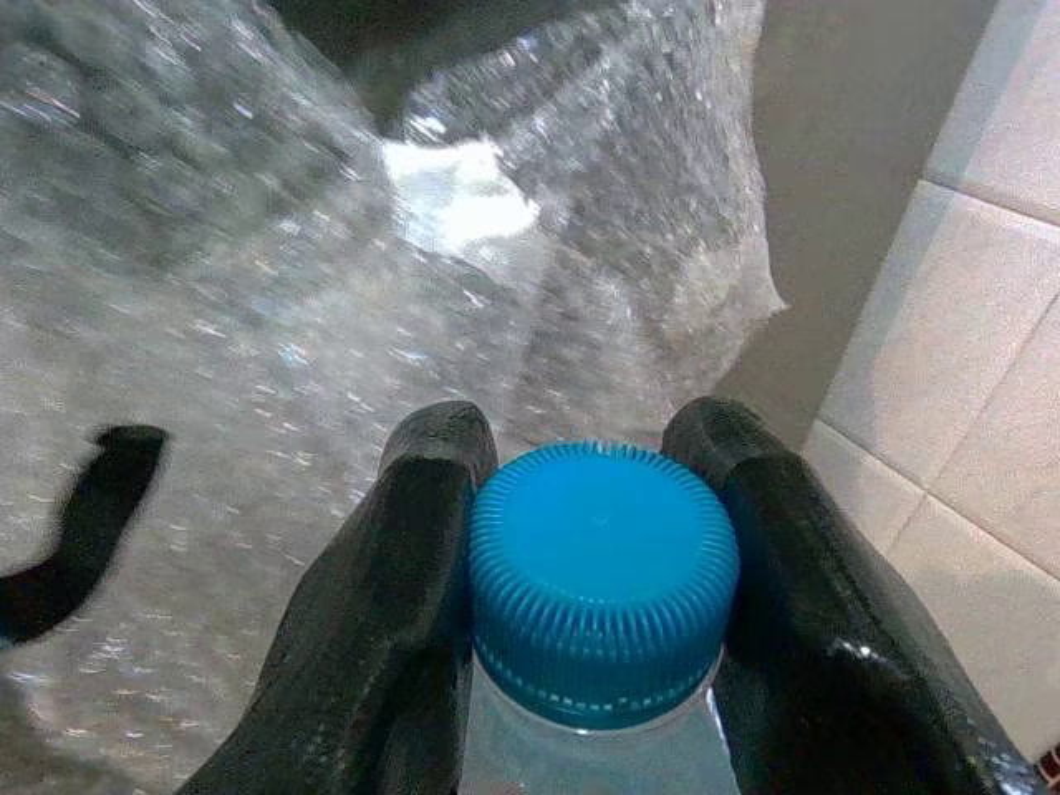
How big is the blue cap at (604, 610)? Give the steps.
Actual span ≈ 3.0 cm
Opposite edges: (604, 444), (604, 727)
Span in the image = 727 − 444 = 283 px
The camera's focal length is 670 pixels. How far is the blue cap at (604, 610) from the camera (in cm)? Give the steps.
Depth = focal length × actual span / span in the image = 670 × 3.0 / 283 = 7.1 cm
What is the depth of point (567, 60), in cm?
19.7
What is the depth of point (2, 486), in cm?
12.3
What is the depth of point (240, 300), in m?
0.134
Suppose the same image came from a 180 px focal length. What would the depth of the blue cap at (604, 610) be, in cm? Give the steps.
Depth = focal length × actual span / span in the image = 180 × 3.0 / 283 = 1.9 cm
